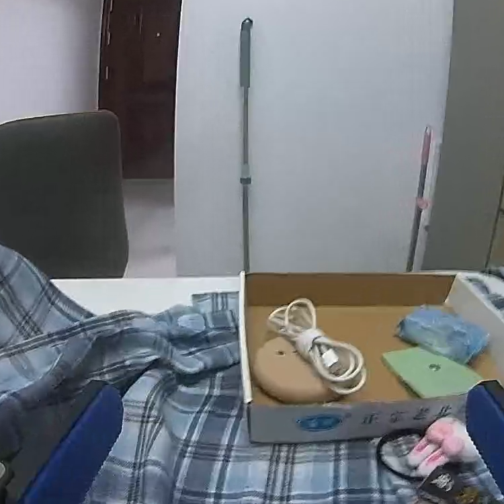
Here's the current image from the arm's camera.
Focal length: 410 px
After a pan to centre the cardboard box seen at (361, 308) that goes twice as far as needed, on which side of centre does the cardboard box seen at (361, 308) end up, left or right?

Left

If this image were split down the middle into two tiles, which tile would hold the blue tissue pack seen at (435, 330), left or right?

Right

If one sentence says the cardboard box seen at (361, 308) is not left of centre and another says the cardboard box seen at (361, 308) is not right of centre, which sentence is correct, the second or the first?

The first

